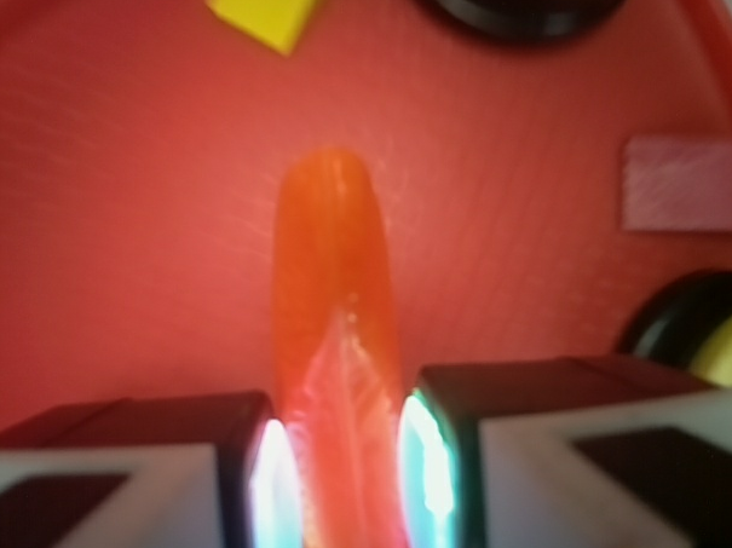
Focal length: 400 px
### Could you tell me how far apart the spot at pixel column 638, row 221 and the spot at pixel column 241, row 243 really are (mm)?
I get 132 mm.

### How much is the distance from the spot at pixel column 503, row 339 to the spot at pixel column 438, row 328 (mm)?
roughly 23 mm

### Depth estimate for the spot at pixel column 241, row 243, please. Answer in mm.
128 mm or so.

### depth of the spot at pixel column 310, row 151
Answer in mm.
Looks like 128 mm.

### I need to know: is the spot at pixel column 638, row 221 over 300 mm from the camera? (Y/N)
N.

### In this picture, how far from the camera is the spot at pixel column 442, row 88 (mm)?
It's roughly 130 mm from the lens.

